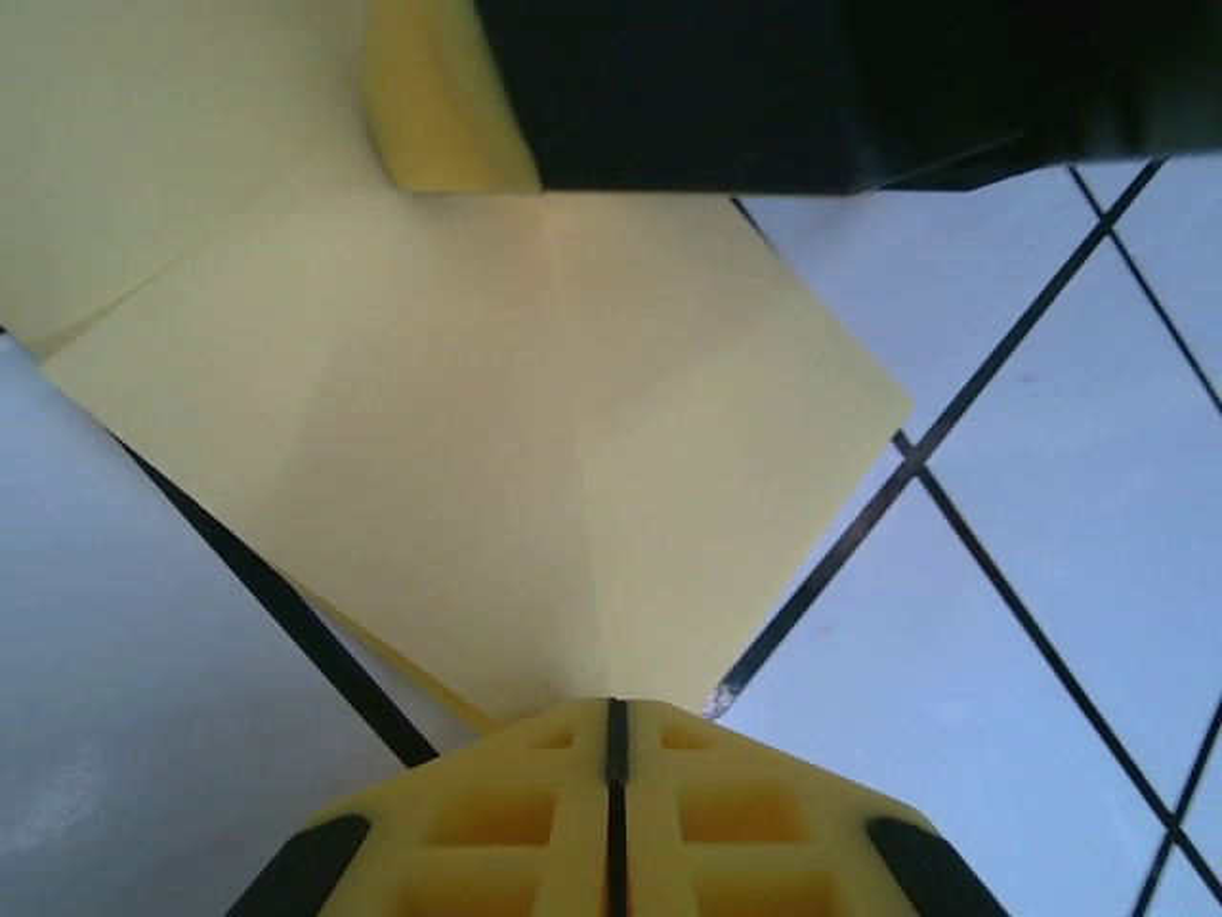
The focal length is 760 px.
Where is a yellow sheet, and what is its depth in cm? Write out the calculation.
Pixel: (545, 434)
Opposite edges: (100, 98), (783, 584)
Span in the image = √((783 − 100)² + (584 − 98)²) = 838 px
Physical span ≈ 12.0 cm
Distance = focal length × physical span ÷ span in the image = 760 × 12.0 ÷ 838 = 10.9 cm
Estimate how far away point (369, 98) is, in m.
0.102
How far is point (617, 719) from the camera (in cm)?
8.3
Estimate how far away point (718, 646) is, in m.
0.120
